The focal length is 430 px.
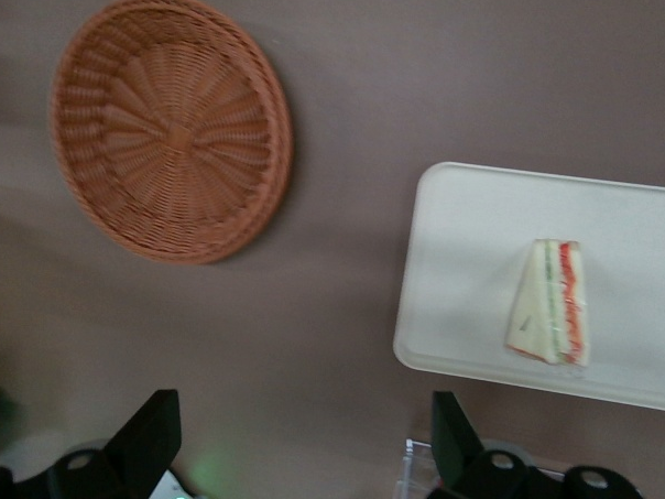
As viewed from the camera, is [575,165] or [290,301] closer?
[575,165]

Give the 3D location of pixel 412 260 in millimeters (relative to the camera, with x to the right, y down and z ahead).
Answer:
(99, 14, 528)

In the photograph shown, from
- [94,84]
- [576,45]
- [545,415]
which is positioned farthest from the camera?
[545,415]

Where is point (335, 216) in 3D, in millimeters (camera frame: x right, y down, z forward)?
(4, -41, 532)

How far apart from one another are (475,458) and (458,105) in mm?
443

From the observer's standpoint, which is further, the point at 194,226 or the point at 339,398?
the point at 339,398

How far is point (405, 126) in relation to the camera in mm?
493

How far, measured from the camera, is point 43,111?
56.4 cm

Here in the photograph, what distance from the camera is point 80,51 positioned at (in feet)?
1.582

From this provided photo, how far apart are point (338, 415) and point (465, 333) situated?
21.5cm

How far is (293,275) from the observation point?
1.838 feet

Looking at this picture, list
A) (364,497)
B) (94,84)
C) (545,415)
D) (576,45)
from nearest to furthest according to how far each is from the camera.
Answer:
(576,45)
(94,84)
(545,415)
(364,497)

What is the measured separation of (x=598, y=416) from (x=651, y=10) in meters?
0.470

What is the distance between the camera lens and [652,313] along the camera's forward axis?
0.495 metres

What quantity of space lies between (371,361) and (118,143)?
0.431 m

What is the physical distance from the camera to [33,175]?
589 mm

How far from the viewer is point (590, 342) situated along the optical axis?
51.6 cm

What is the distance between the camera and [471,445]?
0.368ft

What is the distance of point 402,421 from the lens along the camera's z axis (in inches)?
23.07

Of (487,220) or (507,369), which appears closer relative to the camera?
(487,220)

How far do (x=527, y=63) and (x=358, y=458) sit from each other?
0.556m

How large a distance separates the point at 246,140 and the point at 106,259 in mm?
274

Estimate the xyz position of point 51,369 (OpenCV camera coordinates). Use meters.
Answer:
(-0.438, 0.187, 0.667)
